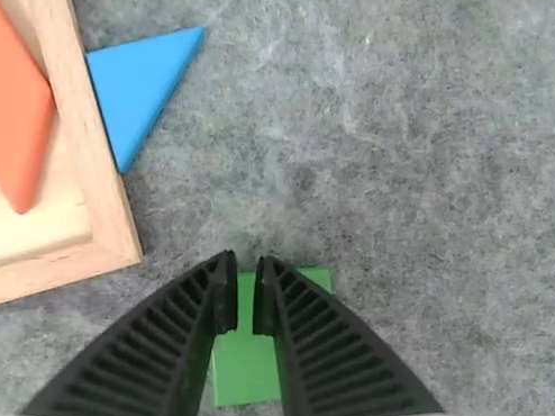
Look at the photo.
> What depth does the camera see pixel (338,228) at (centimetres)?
15.7
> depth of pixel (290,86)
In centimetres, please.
15.4
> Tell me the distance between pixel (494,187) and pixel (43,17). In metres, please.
0.143
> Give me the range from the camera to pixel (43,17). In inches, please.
5.5
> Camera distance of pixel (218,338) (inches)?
5.6
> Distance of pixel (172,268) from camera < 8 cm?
No
